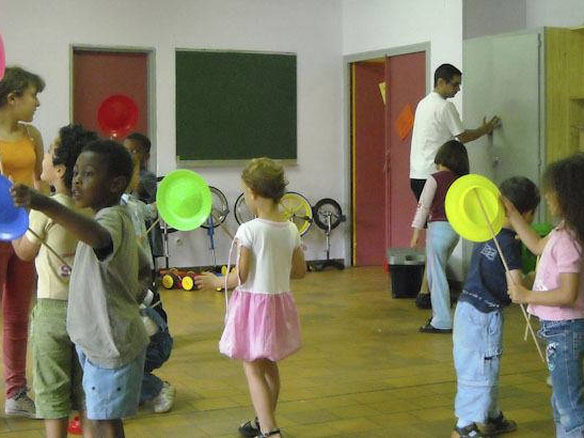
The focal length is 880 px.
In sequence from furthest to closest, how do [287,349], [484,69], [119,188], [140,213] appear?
[484,69], [140,213], [287,349], [119,188]

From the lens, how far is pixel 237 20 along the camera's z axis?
31.9 ft

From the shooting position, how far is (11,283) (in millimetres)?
4194

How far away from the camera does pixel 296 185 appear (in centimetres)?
1016

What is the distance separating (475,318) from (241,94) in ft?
21.2

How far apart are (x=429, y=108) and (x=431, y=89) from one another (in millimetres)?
1440

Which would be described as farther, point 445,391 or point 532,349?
point 532,349

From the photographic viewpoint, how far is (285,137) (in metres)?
10.0

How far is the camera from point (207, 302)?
7.81 m

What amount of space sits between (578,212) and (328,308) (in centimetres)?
437

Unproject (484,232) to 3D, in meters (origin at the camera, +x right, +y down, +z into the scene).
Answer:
(0.74, 0.05, 3.39)

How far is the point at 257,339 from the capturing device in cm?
367

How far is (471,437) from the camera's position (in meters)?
3.75

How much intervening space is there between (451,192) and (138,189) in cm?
260

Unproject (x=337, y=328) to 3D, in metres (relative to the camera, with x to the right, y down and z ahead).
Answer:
(0.34, 0.81, 6.56)

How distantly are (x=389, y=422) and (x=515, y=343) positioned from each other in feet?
6.71

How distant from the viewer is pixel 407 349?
5.81 m

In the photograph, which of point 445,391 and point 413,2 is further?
point 413,2

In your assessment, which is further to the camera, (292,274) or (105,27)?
(105,27)

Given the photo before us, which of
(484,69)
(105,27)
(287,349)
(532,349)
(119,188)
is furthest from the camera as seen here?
(105,27)

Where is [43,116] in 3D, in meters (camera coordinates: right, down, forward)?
(-2.51, -1.03, 8.91)

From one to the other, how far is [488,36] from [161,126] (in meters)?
3.64

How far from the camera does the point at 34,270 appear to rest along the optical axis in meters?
4.23
